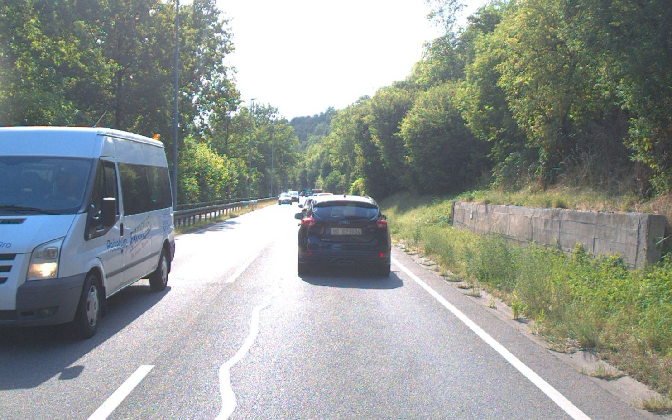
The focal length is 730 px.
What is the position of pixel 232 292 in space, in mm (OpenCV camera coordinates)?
(-1555, 1183, 11083)

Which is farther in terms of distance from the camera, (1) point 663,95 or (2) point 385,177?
(2) point 385,177

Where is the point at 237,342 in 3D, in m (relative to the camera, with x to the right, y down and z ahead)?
(-1.00, 1.27, 7.42)

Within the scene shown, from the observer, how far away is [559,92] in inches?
773

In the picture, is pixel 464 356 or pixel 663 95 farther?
pixel 663 95

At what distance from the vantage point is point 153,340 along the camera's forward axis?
7.44 metres

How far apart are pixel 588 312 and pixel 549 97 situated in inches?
490

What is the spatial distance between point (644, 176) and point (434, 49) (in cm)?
3214

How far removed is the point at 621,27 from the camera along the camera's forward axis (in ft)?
41.9

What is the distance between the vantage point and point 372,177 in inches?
2235

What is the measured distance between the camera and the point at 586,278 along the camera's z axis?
965 centimetres

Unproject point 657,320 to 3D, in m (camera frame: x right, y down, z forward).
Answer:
(3.45, 1.13, 7.88)

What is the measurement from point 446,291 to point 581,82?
12.9 meters

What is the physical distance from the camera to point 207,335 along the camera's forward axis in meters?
7.79

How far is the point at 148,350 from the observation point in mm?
6978

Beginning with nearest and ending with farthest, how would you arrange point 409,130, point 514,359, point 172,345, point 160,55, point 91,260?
point 514,359 < point 172,345 < point 91,260 < point 160,55 < point 409,130

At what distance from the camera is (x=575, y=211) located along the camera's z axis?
44.8 ft

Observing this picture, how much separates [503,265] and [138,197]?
597cm

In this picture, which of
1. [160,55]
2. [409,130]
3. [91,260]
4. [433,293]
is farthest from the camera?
[409,130]

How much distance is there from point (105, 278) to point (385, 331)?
3.63 metres

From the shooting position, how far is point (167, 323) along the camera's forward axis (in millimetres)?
8532

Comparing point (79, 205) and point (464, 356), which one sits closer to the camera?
point (464, 356)

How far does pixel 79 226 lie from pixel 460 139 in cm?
2888
